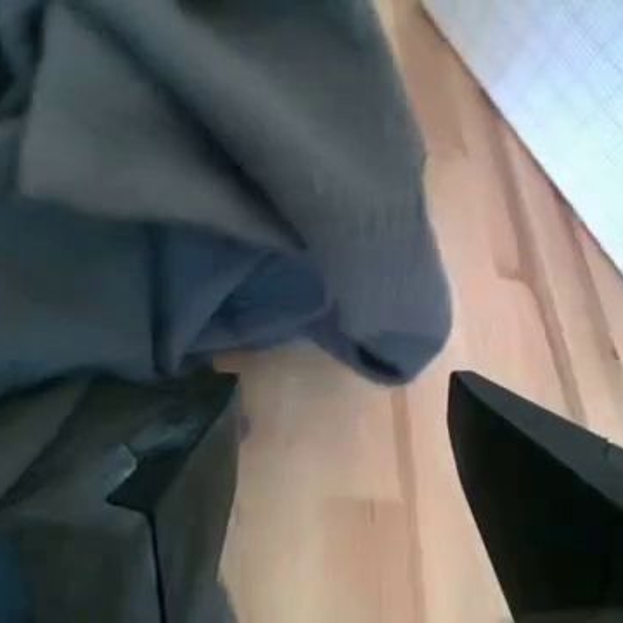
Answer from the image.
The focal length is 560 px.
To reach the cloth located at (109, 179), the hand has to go left.
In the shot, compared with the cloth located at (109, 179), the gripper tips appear lower.
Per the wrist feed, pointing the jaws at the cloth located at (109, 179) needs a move up.
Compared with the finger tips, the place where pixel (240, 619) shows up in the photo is lower.
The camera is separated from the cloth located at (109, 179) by 12.9 cm.
